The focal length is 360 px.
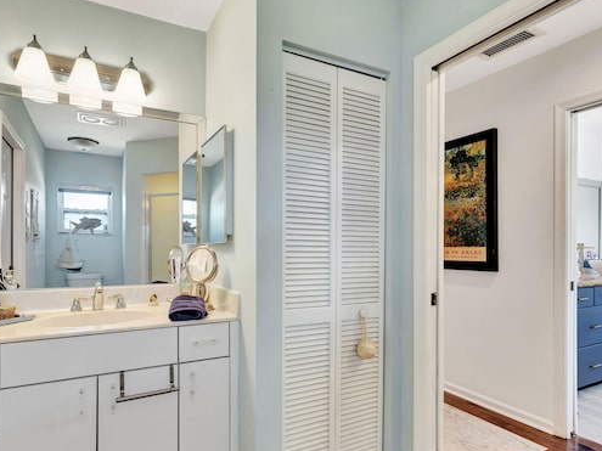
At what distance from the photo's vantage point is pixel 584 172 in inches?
183

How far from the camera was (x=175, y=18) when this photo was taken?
6.99 ft

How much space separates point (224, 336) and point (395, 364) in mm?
932

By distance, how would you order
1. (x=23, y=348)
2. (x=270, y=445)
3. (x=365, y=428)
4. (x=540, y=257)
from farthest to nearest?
(x=540, y=257), (x=365, y=428), (x=270, y=445), (x=23, y=348)

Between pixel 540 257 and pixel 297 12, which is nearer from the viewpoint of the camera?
pixel 297 12

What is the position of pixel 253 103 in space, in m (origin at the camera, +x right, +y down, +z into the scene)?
(-0.22, -0.54, 1.60)

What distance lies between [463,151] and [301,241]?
6.96 feet

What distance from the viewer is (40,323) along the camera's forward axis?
5.09 ft

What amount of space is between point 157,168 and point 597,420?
348cm

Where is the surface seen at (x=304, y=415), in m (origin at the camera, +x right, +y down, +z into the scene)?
(0.01, 0.90, 1.68)

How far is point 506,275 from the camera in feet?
9.22

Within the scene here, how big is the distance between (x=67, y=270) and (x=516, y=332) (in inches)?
118

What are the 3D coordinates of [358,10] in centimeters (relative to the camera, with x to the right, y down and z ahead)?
(28, -110, 190)

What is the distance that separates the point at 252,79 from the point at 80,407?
155 cm

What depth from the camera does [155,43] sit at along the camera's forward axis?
2.12 meters

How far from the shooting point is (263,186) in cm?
159

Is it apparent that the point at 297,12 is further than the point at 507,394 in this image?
No

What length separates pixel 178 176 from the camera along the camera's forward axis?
2.20 meters

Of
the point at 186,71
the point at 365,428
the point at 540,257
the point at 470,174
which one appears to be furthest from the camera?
the point at 470,174

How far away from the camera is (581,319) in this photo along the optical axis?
3053 millimetres

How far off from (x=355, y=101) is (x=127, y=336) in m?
1.56

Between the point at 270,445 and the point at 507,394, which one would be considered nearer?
the point at 270,445

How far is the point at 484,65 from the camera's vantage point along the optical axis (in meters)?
2.85
